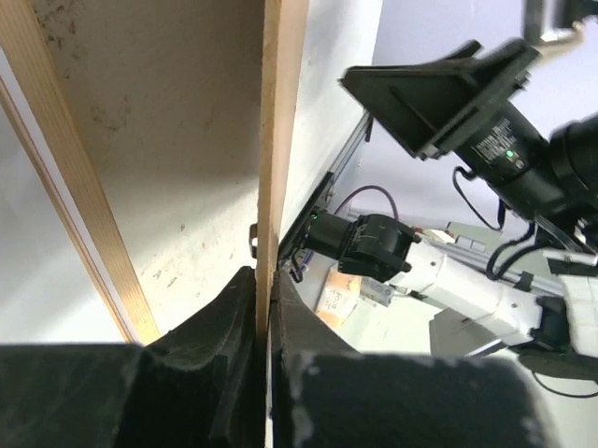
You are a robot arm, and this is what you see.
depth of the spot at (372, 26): 57.5 cm
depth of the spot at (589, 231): 34.5 cm
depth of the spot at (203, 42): 23.3 cm
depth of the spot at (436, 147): 31.4 cm
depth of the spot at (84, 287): 20.9 cm
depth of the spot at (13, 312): 17.1 cm
